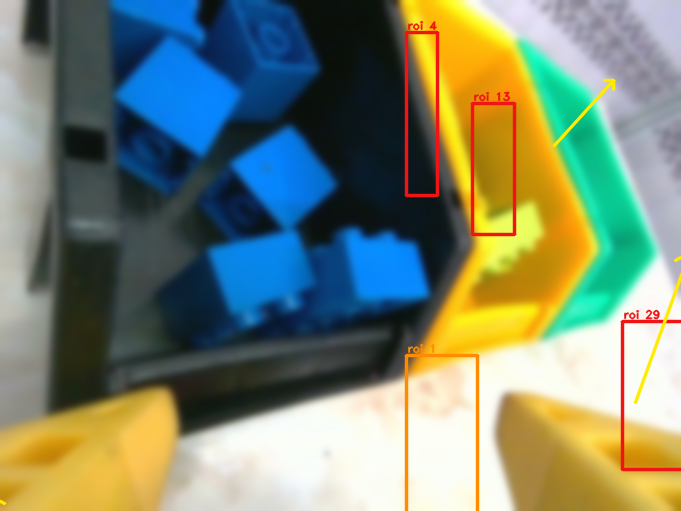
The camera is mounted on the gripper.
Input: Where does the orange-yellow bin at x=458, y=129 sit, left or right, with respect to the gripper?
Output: Easy: right.
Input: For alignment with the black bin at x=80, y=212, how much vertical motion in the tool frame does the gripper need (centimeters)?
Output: Go 4.9 cm up.
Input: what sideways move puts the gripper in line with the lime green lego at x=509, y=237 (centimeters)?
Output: Probably 8.1 cm to the right.
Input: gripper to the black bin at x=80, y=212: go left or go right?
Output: It's left for the black bin at x=80, y=212.
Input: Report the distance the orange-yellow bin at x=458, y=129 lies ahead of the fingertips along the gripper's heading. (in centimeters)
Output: I'd say 9.5 cm.
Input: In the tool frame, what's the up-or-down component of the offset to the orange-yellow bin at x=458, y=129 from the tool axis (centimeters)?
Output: Go 4.7 cm up.
